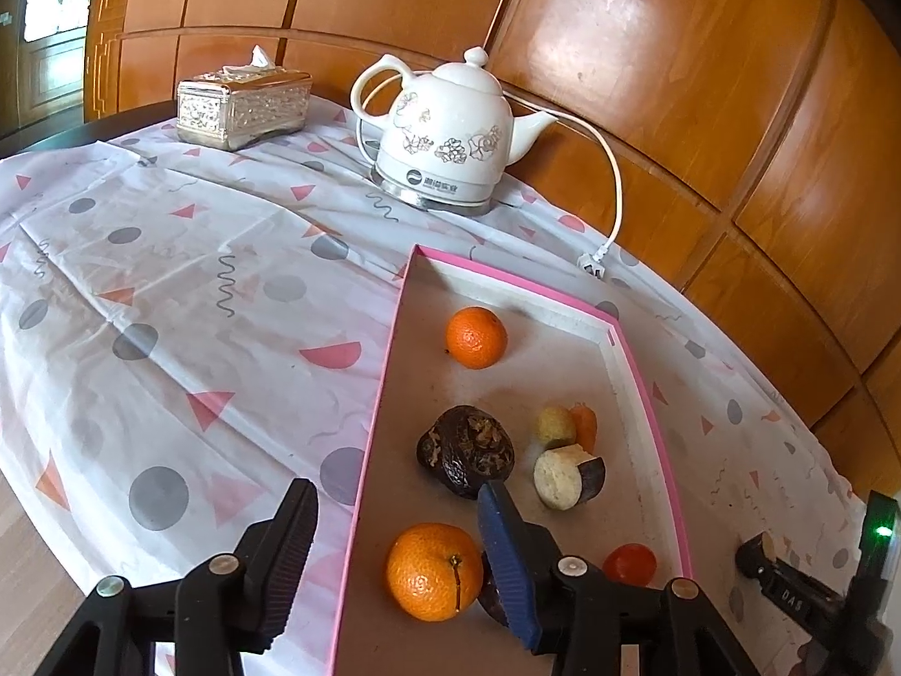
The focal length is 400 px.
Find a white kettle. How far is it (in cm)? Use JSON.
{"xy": [451, 135], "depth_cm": 34.6}
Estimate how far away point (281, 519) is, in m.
0.09
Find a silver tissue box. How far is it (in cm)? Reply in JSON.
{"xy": [235, 106], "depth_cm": 37.2}
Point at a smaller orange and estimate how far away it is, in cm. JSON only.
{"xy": [476, 337], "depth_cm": 23.2}
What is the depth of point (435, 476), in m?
0.19
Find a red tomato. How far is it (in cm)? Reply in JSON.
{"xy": [630, 565], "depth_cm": 16.3}
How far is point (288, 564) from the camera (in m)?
0.08
